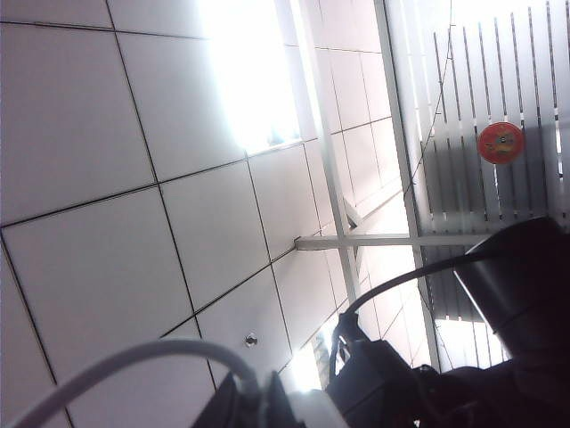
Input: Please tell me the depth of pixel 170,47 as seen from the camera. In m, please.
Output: The camera is 1.66 meters from pixel 170,47.
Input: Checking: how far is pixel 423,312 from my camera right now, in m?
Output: I'd say 2.01 meters.
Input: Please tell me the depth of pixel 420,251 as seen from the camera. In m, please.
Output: About 1.93 meters from the camera.
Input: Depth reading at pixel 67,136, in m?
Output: The camera is 1.30 meters from pixel 67,136.
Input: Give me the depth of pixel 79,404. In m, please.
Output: 1.29 meters or so.
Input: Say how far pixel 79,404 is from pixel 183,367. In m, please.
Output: That's roughly 0.40 meters.
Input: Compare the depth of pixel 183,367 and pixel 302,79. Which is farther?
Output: Pixel 302,79 is further.
